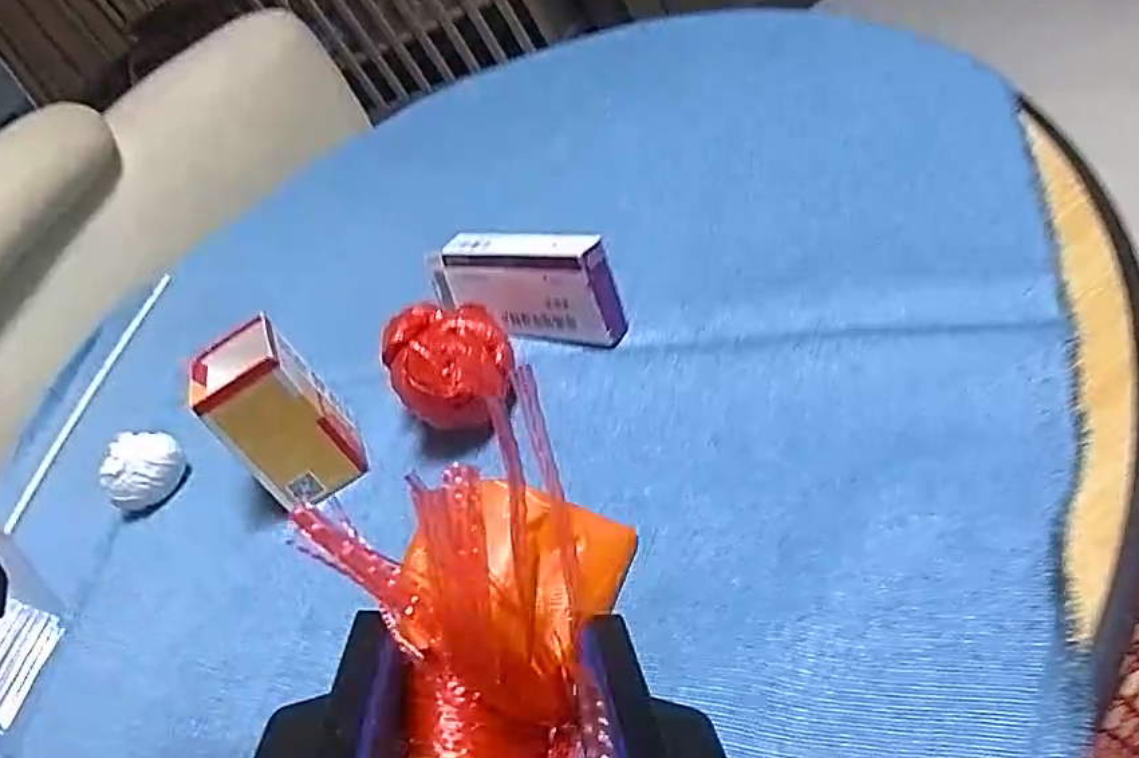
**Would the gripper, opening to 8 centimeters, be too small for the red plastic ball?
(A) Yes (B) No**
B

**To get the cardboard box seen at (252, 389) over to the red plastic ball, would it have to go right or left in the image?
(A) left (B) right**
B

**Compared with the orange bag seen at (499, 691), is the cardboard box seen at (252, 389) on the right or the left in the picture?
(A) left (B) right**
A

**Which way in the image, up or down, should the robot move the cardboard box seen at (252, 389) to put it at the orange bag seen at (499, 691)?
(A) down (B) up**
A

